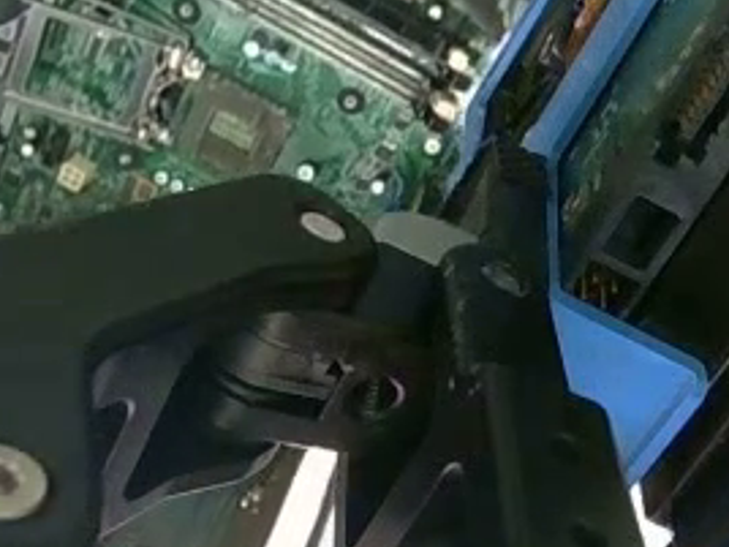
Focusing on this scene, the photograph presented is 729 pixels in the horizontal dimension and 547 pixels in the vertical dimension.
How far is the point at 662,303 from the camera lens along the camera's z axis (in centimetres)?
12.7

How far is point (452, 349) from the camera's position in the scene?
0.346 feet

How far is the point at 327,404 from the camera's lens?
11.3cm

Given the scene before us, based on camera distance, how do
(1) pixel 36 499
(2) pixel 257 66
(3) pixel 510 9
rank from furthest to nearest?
1. (2) pixel 257 66
2. (3) pixel 510 9
3. (1) pixel 36 499

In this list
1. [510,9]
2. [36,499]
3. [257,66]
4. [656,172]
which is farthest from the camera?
[257,66]

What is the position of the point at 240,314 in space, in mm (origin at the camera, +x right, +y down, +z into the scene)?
(-11, 4, 104)

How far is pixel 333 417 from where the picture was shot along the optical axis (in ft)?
0.373

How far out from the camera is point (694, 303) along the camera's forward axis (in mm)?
126

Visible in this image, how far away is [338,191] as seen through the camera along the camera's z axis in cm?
48.6

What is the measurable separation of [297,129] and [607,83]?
33.8cm

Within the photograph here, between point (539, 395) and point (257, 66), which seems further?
point (257, 66)

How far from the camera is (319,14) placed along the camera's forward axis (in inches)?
17.56

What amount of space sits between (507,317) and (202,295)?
31mm

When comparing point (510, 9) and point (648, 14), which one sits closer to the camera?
point (648, 14)

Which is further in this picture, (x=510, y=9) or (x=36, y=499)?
(x=510, y=9)

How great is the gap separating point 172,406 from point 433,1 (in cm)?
34.9

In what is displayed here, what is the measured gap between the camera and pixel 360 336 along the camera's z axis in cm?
11.2

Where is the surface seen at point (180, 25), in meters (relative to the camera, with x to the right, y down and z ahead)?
(-0.074, -0.102, 0.467)

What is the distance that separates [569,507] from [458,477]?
0.013 meters

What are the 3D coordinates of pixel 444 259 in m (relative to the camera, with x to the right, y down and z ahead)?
(0.009, -0.001, 0.121)

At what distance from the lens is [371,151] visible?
475 millimetres
